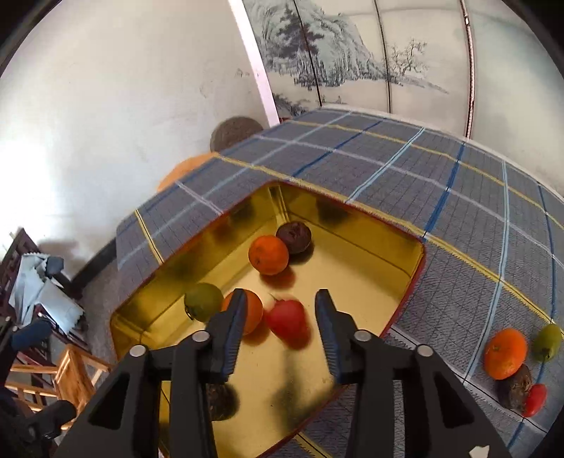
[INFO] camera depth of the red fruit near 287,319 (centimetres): 15.0
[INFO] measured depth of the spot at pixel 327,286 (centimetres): 18.9
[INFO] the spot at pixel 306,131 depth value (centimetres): 44.3
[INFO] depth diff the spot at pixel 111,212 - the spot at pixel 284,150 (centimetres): 85.3
